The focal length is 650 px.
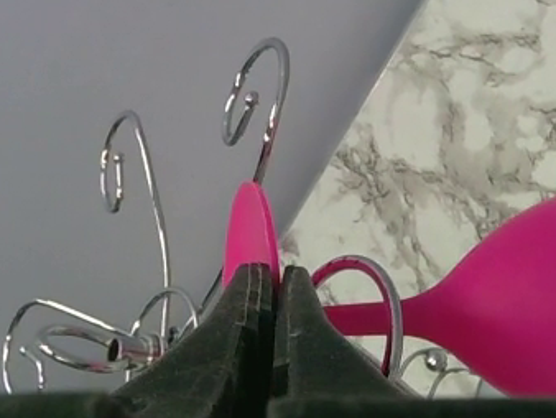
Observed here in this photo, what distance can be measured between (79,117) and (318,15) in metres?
0.274

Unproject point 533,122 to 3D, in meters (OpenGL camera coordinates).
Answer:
(0.216, 0.073, -0.534)

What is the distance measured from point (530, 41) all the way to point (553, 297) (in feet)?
1.494

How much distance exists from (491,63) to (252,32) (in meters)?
0.246

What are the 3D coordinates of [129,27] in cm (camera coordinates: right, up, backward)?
(-14.3, 17.6, -62.3)

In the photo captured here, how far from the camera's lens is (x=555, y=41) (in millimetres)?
541

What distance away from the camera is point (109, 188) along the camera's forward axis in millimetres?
689

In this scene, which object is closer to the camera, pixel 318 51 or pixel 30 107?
pixel 30 107

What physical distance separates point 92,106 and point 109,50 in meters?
0.058

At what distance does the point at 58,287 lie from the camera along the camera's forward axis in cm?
72.3

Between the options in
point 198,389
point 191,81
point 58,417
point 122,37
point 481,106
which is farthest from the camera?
point 191,81

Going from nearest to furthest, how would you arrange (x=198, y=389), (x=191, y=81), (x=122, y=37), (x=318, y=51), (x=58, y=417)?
(x=58, y=417), (x=198, y=389), (x=122, y=37), (x=191, y=81), (x=318, y=51)

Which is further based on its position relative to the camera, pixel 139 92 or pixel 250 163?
pixel 250 163

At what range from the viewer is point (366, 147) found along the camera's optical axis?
2.281 feet

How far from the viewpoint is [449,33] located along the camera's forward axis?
25.38 inches

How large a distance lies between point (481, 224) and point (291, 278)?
45.1cm

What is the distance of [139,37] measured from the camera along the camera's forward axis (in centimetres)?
63.1

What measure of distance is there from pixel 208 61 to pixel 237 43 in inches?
1.45

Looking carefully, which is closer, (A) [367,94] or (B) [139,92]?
(B) [139,92]

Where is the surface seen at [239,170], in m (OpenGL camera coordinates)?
(-0.044, 0.045, -0.747)

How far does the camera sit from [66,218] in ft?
2.256

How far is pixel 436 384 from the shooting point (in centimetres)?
52.9

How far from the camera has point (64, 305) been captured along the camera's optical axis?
2.411ft
